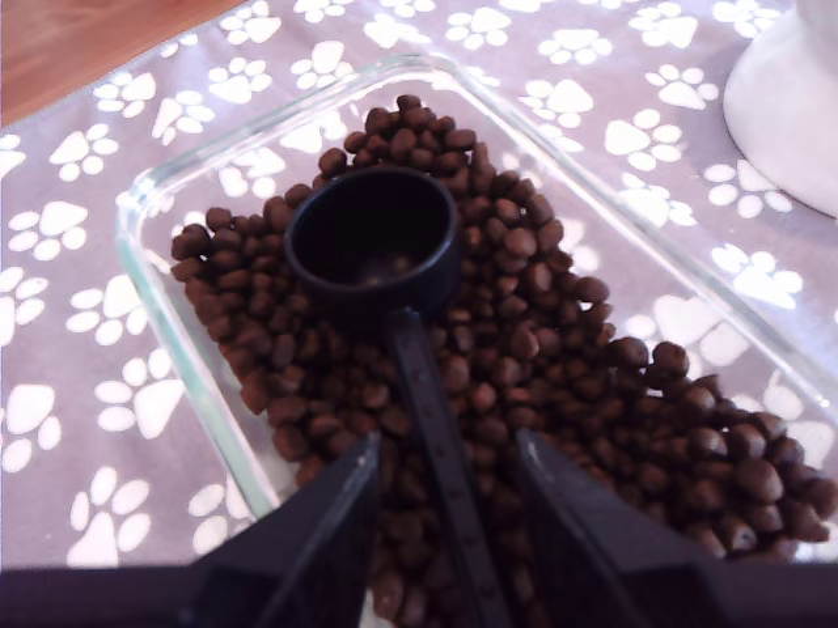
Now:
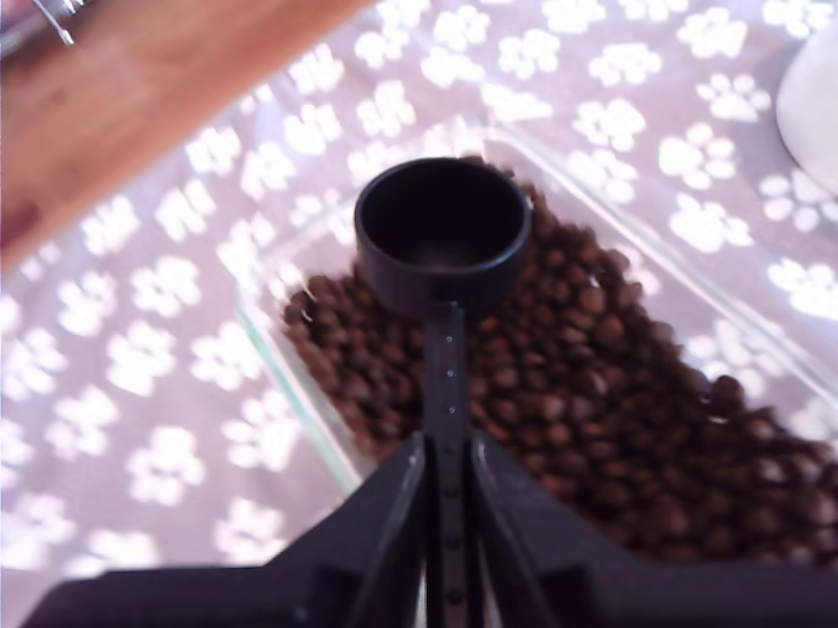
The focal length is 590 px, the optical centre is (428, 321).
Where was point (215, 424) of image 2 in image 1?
[85, 382]
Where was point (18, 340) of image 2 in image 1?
out of view
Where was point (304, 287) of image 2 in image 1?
[201, 219]
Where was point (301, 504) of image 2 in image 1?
[176, 474]
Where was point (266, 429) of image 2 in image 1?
[144, 391]
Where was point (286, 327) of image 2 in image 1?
[173, 264]
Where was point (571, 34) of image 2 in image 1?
[522, 13]
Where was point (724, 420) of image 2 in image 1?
[662, 392]
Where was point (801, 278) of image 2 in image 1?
[744, 262]
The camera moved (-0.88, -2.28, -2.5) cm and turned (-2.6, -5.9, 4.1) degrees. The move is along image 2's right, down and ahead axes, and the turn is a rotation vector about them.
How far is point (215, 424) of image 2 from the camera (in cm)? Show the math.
Match in image 1: (85, 382)
Lens distortion: small
Without the rotation = (85, 382) rotated by (2.6, 5.9, -4.1) degrees = (167, 374)
Disparity in y = 374 - 424 = -50 px
Pixels from centre = 374 - 321 = 53 px
Depth = (focal length * move down - pixels from centre * move ahead) / disparity = (590 * (-2.28) - 53 * (-2.5)) / (-50) = (-1345.2 - (-132.5)) / (-50) = -1212.7 / (-50) = 24.3 cm
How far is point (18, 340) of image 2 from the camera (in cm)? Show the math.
Match in image 1: out of view, so can't triangulate
Estimated depth ≈ 29.0 cm
